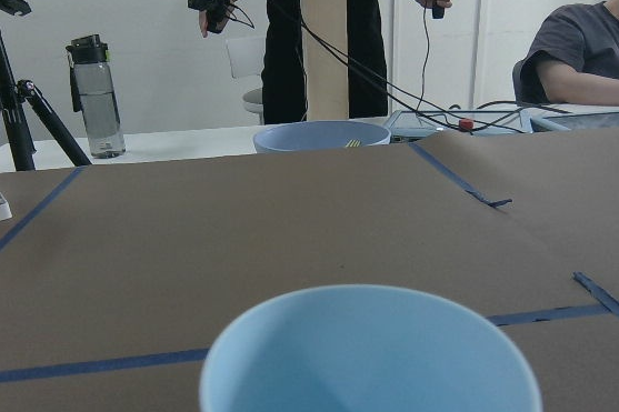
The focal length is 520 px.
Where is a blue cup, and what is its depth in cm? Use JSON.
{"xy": [375, 393], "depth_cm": 16.0}
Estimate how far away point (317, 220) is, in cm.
43.1
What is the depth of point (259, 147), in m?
0.700
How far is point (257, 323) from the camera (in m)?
0.146
